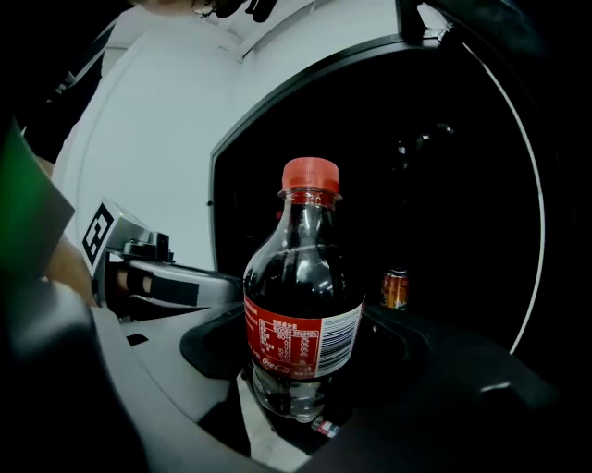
1. Find any drink and give the pixel.
<302, 314>
2. what is distance of the spot at <196, 296> to the camera
Give it in cm. Round it.
9
3. How far is the spot at <294, 200> from where the picture was taken, in cm? Round it.
6
